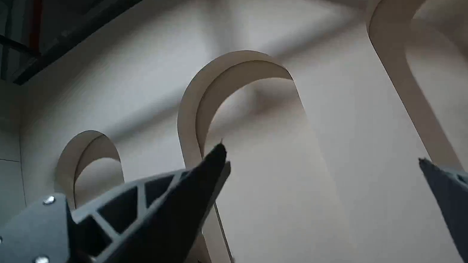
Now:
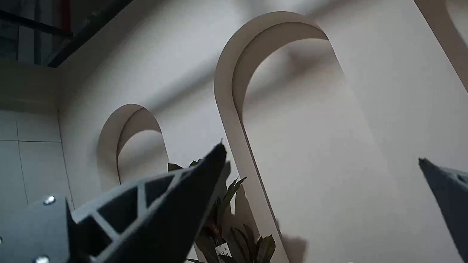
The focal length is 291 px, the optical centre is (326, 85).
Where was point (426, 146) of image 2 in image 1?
[380, 189]
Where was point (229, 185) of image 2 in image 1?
hidden
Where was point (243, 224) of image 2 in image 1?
[198, 262]
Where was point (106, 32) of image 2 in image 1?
[74, 54]
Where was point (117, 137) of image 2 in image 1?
[76, 163]
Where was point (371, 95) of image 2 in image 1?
[331, 137]
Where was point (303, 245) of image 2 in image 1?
out of view
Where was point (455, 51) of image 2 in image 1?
[412, 98]
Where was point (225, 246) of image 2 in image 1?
out of view
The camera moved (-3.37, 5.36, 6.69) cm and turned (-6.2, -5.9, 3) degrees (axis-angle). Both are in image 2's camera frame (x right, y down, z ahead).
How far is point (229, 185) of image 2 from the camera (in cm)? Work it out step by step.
Same point in image 1: hidden, so can't triangulate
Depth ≈ 162.7 cm
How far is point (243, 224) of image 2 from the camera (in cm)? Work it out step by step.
Same point in image 1: (198, 262)
Lens distortion: too large to triangulate
Depth ≈ 150.8 cm
